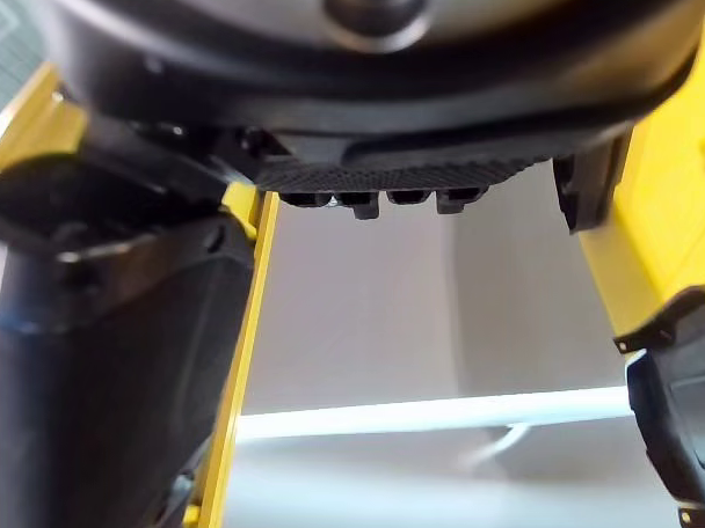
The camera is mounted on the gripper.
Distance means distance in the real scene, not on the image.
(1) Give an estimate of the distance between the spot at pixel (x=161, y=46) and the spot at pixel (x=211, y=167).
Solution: 2.4 centimeters
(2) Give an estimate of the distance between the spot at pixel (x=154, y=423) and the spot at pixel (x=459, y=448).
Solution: 72.1 centimeters
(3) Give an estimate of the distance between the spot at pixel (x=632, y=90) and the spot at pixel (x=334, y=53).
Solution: 4.1 centimeters
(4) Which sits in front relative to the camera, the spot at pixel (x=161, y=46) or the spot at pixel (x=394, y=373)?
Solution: The spot at pixel (x=161, y=46)
